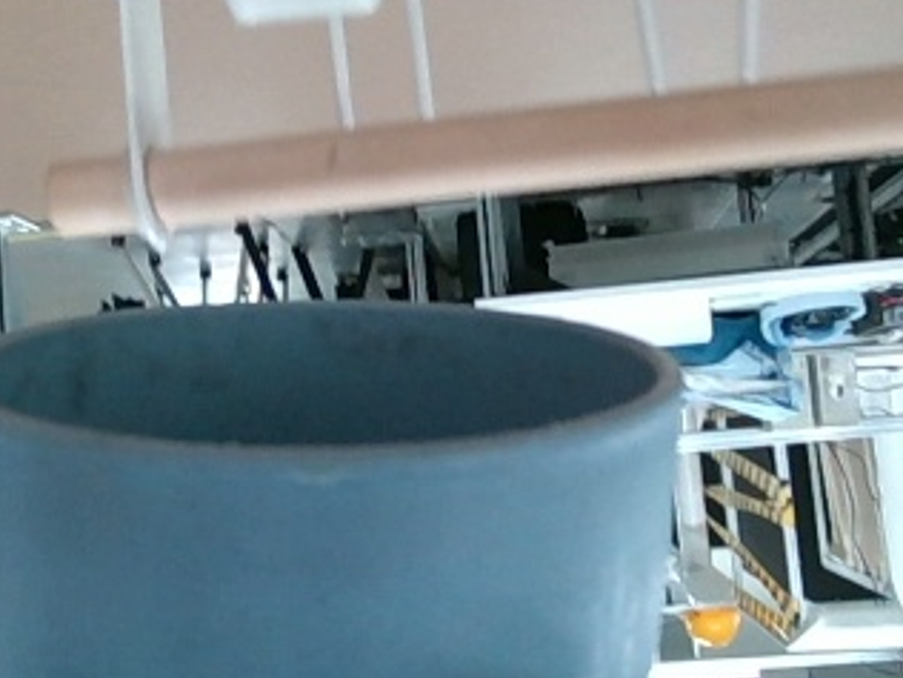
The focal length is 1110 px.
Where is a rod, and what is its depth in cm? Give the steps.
Position in the image: (681, 135)
Edges: (727, 87), (736, 167)
Span in the image = √((736 − 727)² + (167 − 87)²) = 81 px
Physical span ≈ 1.3 cm
Distance from the camera = focal length × physical span ÷ span in the image = 1110 × 1.3 ÷ 81 = 17.8 cm
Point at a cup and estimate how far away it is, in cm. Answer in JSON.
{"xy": [310, 616], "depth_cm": 8.1}
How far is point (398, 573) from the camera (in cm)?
8.2
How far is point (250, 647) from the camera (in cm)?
8.2
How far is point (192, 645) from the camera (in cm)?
8.3
